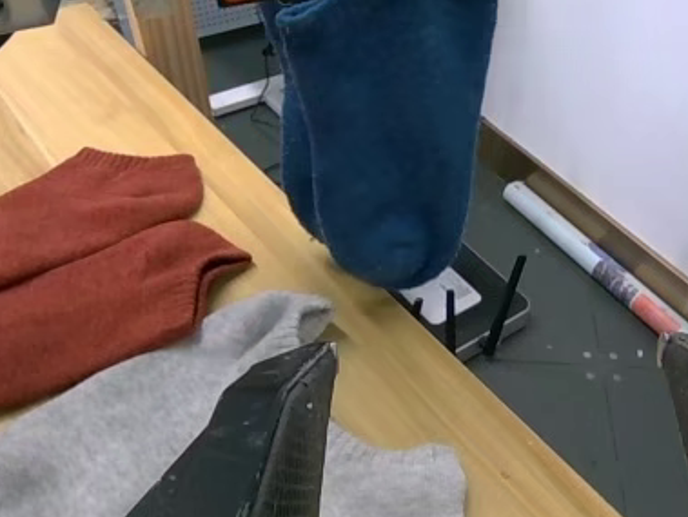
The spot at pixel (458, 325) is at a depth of 107 centimeters.
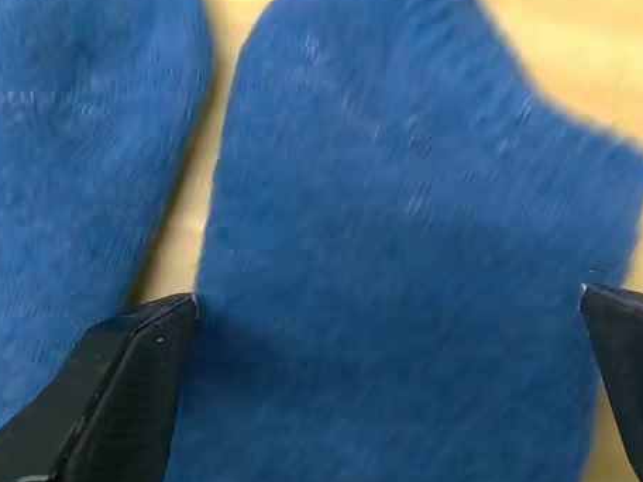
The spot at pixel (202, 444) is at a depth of 10 centimeters.
